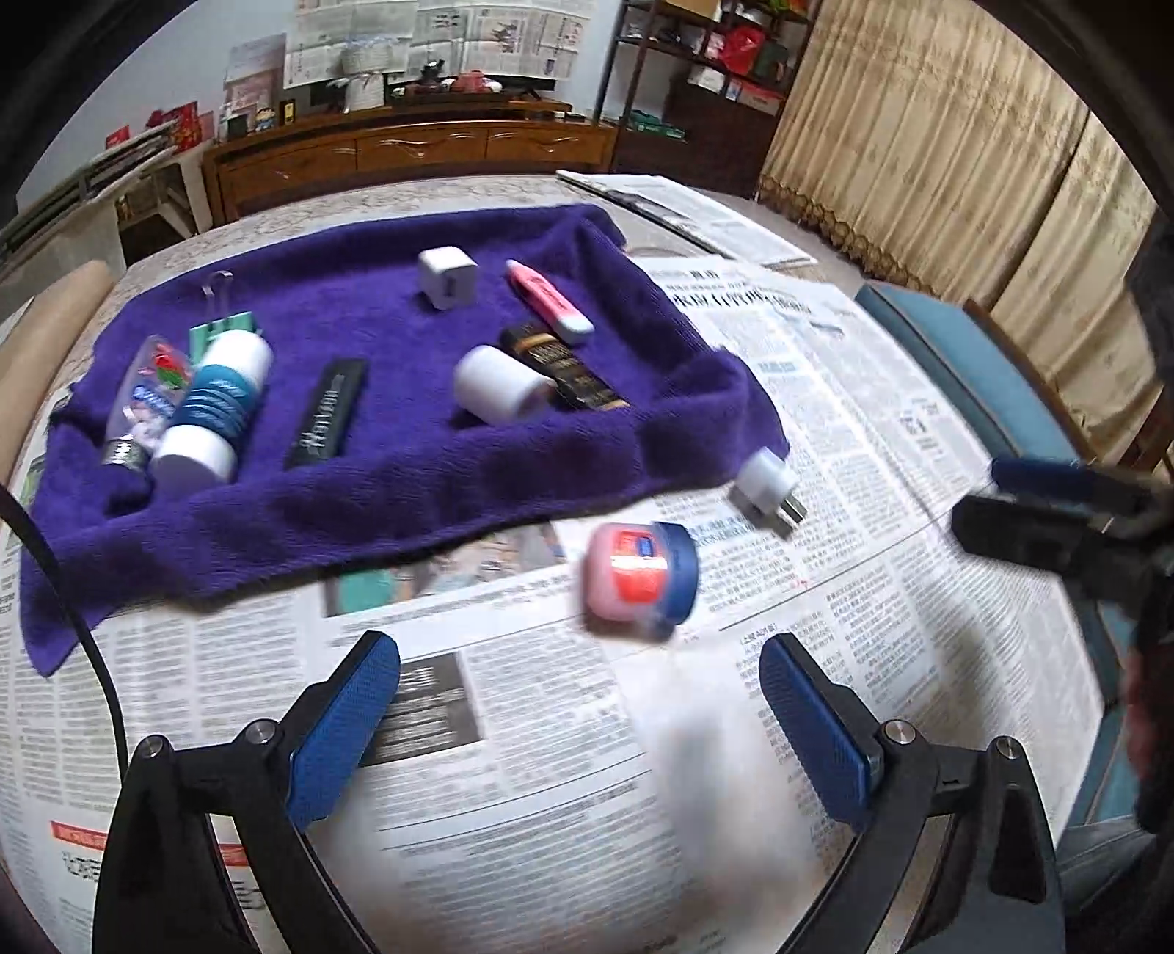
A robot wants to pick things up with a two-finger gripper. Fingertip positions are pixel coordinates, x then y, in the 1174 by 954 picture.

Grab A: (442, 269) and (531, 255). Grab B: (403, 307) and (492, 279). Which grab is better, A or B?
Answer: B

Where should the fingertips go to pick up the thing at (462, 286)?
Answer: [[407, 297], [481, 278]]

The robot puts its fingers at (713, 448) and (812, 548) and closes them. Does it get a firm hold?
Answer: No

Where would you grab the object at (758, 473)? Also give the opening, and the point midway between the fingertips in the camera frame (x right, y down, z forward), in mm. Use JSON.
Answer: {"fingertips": [[721, 531], [818, 491]], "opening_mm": 67, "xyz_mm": [86, -1, 185]}

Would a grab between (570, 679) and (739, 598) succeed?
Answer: No

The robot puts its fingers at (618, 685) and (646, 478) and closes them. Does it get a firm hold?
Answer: No

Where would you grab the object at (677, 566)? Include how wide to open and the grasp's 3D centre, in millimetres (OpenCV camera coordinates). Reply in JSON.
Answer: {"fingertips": [[550, 575], [710, 586]], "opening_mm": 58, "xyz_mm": [19, 25, 155]}

